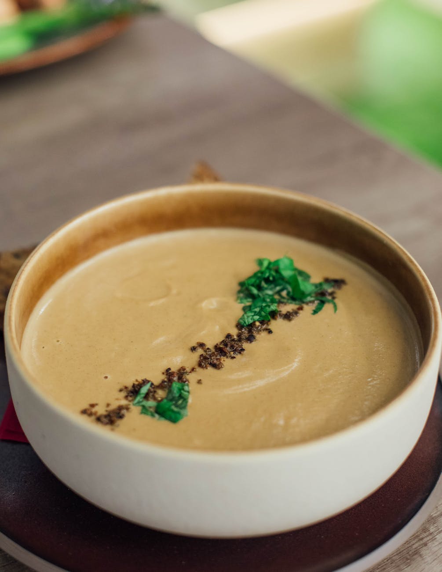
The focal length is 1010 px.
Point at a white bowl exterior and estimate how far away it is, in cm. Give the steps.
Position in the image: (222, 476)
Edges: (36, 452), (396, 466)
Size in pixels = sqrt((396 - 36)^2 + (466 - 452)^2) = 360 px
Actual size ≈ 11.0 cm
Distance = focal length * actual size / size in pixels = 1010 * 11.0 / 360 = 30.9 cm
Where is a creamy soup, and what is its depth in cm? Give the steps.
Position in the image: (202, 305)
Edges: (27, 325), (419, 354)
Size in pixels = sqrt((419 - 27)^2 + (354 - 325)^2) = 393 px
Actual size ≈ 14.7 cm
Distance = focal length * actual size / size in pixels = 1010 * 14.7 / 393 = 37.8 cm
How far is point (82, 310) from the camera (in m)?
0.396
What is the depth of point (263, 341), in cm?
37.6
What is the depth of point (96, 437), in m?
0.305
